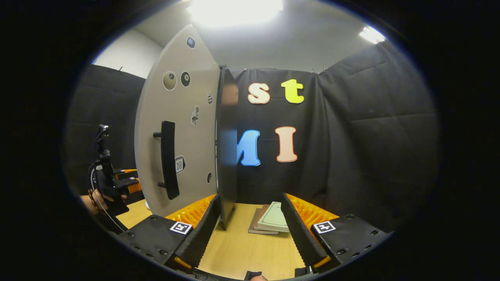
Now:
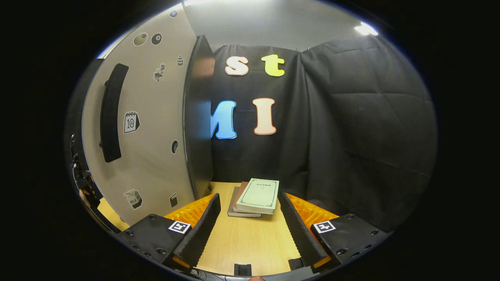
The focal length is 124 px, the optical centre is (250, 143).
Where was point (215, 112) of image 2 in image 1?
[240, 141]
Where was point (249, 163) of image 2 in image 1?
[271, 188]
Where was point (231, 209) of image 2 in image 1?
[251, 227]
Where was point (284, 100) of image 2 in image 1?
[304, 127]
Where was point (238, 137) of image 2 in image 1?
[262, 164]
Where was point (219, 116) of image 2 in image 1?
[244, 145]
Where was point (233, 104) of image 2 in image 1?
[257, 133]
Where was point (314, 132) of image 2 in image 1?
[332, 158]
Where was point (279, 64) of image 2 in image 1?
[298, 90]
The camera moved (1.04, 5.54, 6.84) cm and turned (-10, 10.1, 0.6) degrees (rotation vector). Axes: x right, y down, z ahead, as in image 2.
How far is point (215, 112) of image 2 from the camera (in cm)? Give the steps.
Match in image 1: (240, 141)
Lens distortion: too large to triangulate
Depth ≈ 77.1 cm
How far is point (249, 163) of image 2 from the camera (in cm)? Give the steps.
Match in image 1: (271, 188)
Lens distortion: too large to triangulate
Depth ≈ 83.1 cm
